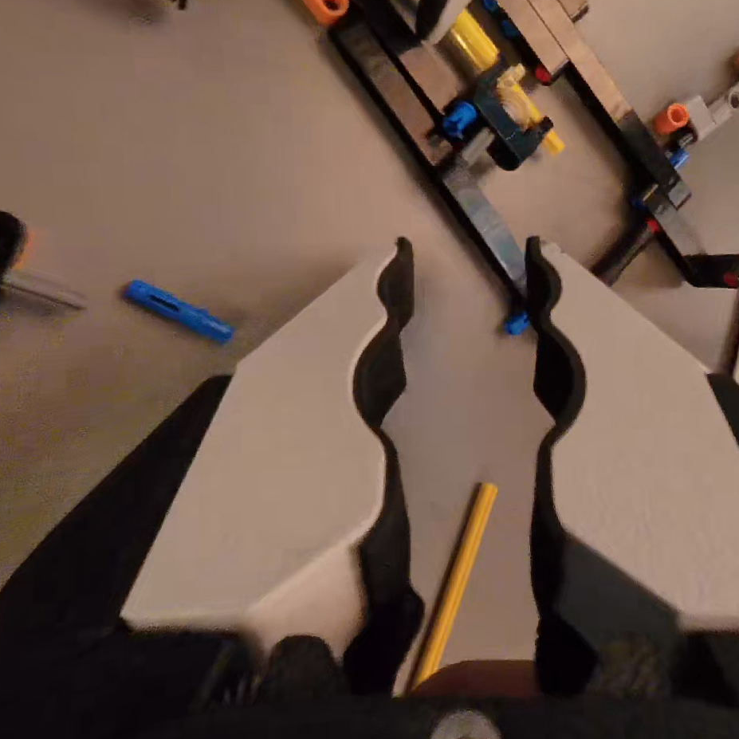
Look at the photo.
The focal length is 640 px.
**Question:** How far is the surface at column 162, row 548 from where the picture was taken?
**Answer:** 3.0in.

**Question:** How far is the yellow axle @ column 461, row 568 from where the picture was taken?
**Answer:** 7.1in.

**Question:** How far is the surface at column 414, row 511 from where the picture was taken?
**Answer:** 7.1in.

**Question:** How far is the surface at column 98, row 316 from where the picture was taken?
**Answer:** 6.1in.

